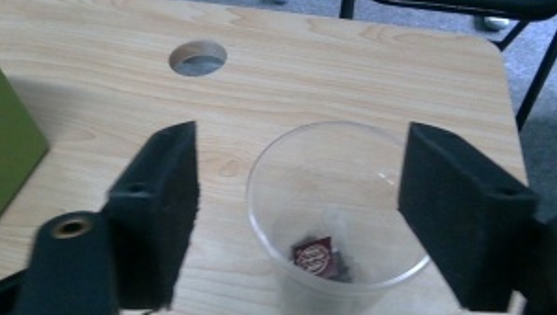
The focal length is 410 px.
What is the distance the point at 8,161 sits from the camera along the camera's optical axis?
0.242 metres

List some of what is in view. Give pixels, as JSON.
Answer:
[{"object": "small clear plastic cup", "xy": [332, 224]}]

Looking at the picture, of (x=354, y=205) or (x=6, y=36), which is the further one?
(x=6, y=36)

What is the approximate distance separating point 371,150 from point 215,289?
4.52 inches

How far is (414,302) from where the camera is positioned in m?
0.216

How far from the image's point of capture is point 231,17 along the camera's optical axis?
0.379 meters

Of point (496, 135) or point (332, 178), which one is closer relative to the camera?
point (332, 178)

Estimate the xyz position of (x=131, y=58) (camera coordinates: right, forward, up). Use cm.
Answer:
(-12.8, 34.1, 8.6)

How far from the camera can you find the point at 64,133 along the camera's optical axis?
0.944 ft

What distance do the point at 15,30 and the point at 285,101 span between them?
0.904ft

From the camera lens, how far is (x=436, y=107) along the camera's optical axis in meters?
0.305

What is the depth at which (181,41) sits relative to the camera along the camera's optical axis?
0.356m

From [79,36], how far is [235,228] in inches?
9.96

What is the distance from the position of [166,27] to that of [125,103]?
10.3 cm

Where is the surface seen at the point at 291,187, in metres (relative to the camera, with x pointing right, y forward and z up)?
(0.006, 0.182, -0.013)

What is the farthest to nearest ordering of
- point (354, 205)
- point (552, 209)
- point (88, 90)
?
point (552, 209) > point (88, 90) > point (354, 205)

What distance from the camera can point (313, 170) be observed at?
0.181m

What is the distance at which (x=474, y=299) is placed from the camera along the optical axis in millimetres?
77
